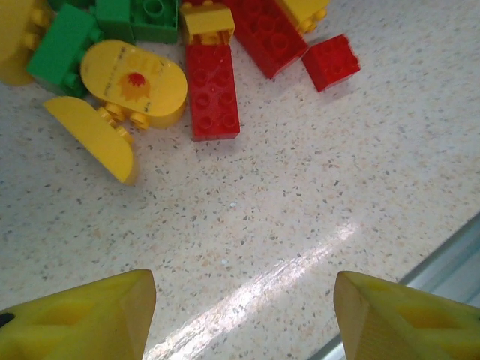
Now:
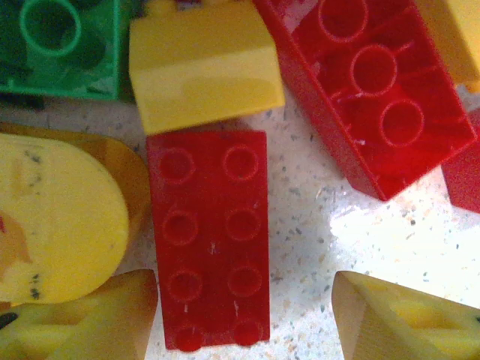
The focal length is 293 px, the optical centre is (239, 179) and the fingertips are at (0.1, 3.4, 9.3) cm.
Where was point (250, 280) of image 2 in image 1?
[228, 97]
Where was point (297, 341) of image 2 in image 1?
[255, 159]
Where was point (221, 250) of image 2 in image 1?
[216, 83]
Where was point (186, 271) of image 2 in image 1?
[203, 89]
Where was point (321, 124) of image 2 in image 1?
[252, 51]
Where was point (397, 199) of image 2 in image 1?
[292, 88]
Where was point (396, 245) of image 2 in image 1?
[296, 110]
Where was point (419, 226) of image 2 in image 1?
[305, 101]
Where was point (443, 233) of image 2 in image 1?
[316, 105]
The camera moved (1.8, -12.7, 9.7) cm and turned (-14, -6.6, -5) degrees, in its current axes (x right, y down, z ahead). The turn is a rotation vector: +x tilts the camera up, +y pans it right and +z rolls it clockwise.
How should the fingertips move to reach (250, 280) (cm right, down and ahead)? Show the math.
In image 1: (228, 97)
Lens distortion: small
With the camera's turn undone = (228, 97) rotated by (14, 6.6, 5) degrees = (274, 13)
Shift in y = 13 - 280 = -267 px
Pixels from centre = 13 - 179 = -166 px
Depth = (focal length * move down - pixels from centre * move ahead) / shift = (293 * (-12.7) - (-166) * 9.7) / (-267) = (-3721.1 - (-1610.2)) / (-267) = -2110.9 / (-267) = 7.9 cm
Right of the camera = (x - centre x) * depth / focal length = (250 - 239) * 7.9 / 293 = 0.3 cm
Down from the camera = (y - centre y) * depth / focal length = (280 - 179) * 7.9 / 293 = 2.7 cm
Offset = (right, down, depth) - fingertips = (0.3, 2.7, 7.9) - (0.1, 3.4, 9.3) = (0.2, -0.7, -1.4) cm
Between the fingers? maybe
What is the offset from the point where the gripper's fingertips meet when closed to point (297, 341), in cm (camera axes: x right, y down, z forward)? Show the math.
In image 1: (255, 159)
Lens distortion: small
With the camera's turn undone = (255, 159) rotated by (14, 6.6, 5) degrees = (296, 87)
Shift in y = 87 - 341 = -254 px
Pixels from centre = 87 - 179 = -92 px
Depth = (focal length * move down - pixels from centre * move ahead) / shift = (293 * (-12.7) - (-92) * 9.7) / (-254) = (-3721.1 - (-892.4)) / (-254) = -2828.7 / (-254) = 11.1 cm
Right of the camera = (x - centre x) * depth / focal length = (297 - 239) * 11.1 / 293 = 2.2 cm
Down from the camera = (y - centre y) * depth / focal length = (341 - 179) * 11.1 / 293 = 6.1 cm
Offset = (right, down, depth) - fingertips = (2.2, 6.1, 11.1) - (0.1, 3.4, 9.3) = (2.1, 2.7, 1.8) cm
Between the fingers? no
